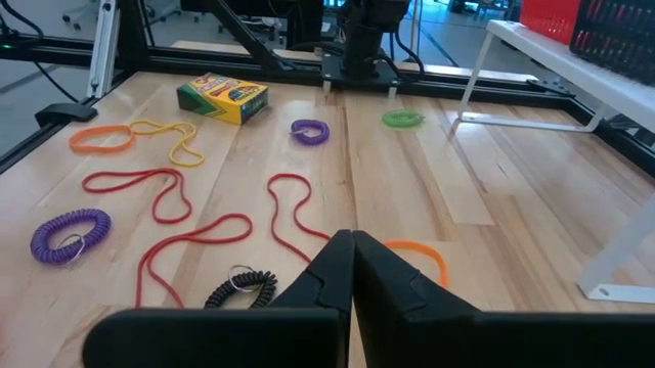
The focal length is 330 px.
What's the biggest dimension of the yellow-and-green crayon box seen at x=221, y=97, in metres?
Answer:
It's about 0.111 metres long.
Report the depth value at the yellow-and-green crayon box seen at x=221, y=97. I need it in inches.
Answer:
Depth: 16.5 inches.
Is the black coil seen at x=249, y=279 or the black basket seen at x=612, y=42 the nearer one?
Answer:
The black coil is nearer.
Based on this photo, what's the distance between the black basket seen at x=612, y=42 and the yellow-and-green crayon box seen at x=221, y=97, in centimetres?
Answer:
Just about 40.2 centimetres.
